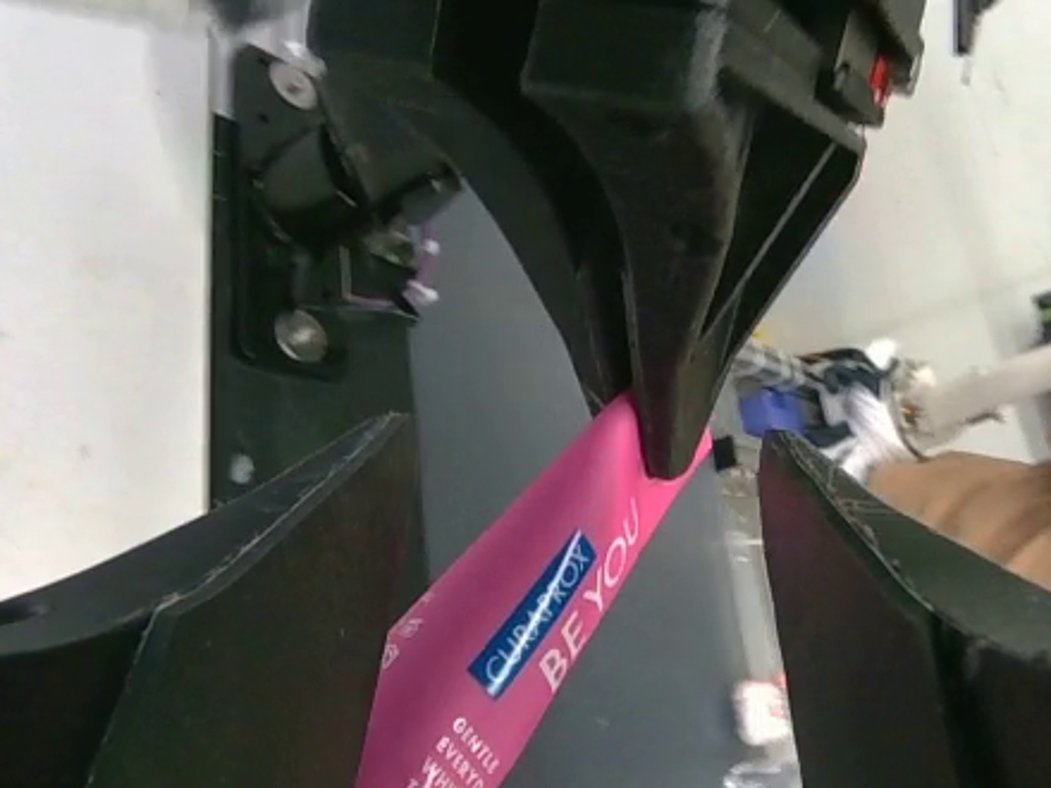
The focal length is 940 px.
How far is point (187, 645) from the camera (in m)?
0.074
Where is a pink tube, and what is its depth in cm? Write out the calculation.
Pixel: (483, 648)
Edges: (412, 606), (555, 692)
Apparent size = √((555 − 412)² + (692 − 606)²) = 167 px
Physical size ≈ 2.9 cm
Distance = focal length × physical size / apparent size = 940 × 2.9 / 167 = 16.3 cm
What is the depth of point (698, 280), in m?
0.151
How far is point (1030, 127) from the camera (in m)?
2.350
